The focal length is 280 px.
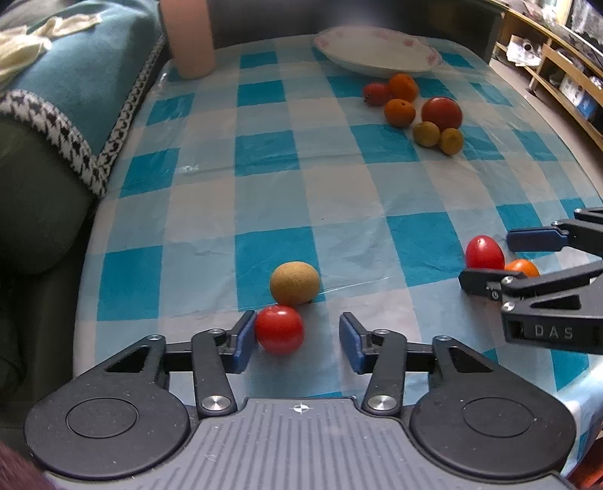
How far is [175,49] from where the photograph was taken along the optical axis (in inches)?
10.74

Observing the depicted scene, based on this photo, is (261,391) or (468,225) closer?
(261,391)

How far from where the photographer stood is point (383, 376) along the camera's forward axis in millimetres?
73

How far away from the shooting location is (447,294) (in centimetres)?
17.2

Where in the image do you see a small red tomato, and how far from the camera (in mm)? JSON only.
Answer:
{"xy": [280, 329], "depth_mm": 136}

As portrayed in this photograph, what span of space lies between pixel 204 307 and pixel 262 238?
0.203 feet

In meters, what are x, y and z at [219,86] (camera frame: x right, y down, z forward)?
(-0.104, -0.215, 0.304)

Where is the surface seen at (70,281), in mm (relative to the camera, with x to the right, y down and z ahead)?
(-203, 24, 186)

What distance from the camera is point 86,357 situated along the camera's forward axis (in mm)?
151

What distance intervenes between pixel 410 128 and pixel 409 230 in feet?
0.421

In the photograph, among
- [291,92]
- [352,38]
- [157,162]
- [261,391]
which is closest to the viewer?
[261,391]

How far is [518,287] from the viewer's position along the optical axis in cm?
11.1

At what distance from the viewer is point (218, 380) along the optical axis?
2.81 inches

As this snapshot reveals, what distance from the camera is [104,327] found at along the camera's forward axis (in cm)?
16.3

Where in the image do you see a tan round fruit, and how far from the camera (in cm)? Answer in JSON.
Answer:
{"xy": [295, 283], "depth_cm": 15.7}

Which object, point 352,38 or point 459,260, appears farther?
point 352,38

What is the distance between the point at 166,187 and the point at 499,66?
1.812 meters

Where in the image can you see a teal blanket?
[75, 75]

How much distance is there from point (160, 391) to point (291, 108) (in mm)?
285

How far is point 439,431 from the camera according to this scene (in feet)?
0.153
